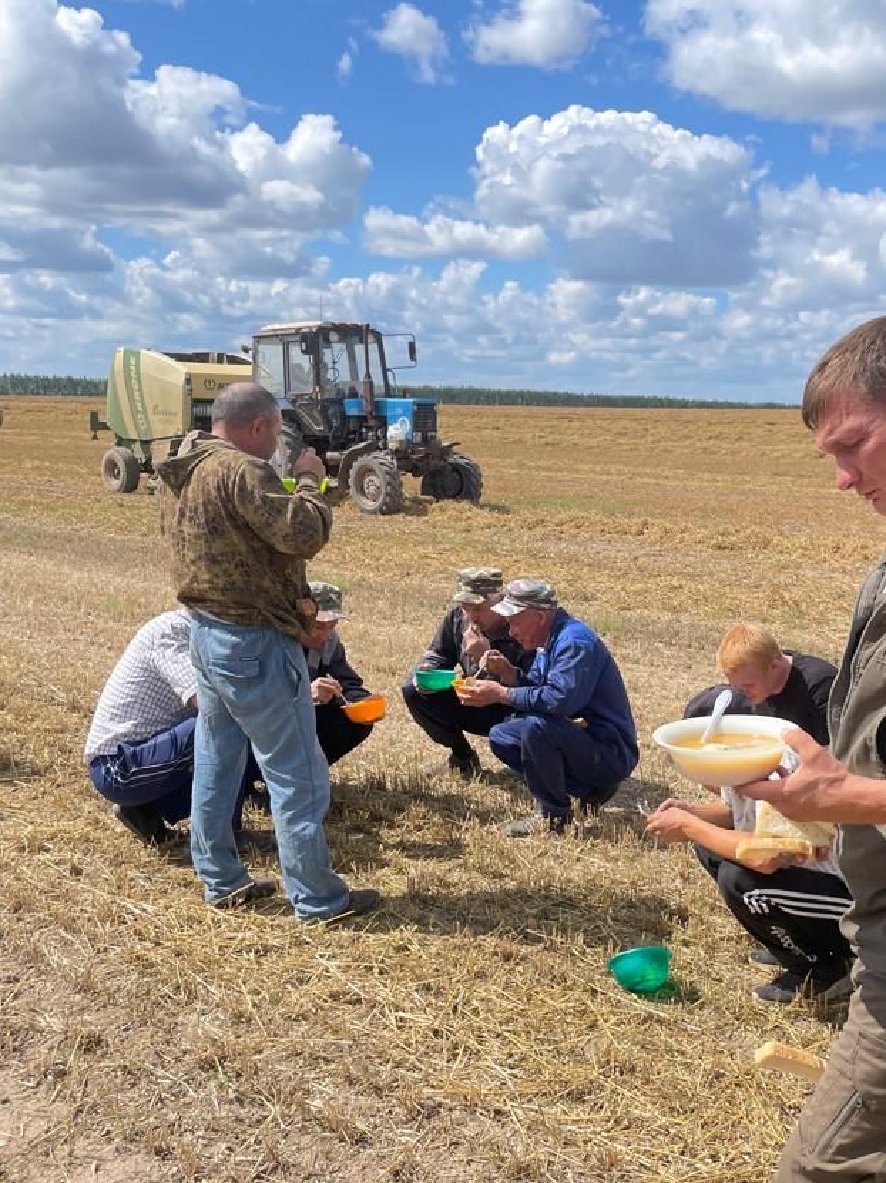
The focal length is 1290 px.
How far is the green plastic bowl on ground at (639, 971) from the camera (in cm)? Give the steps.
Endpoints: (607, 969), (670, 969)
Physical size: about 20.6 cm
Size in the image = 670 - 607 = 63 px
Depth = focal length * physical size / size in the image = 1290 * 20.6 / 63 = 421.8 cm
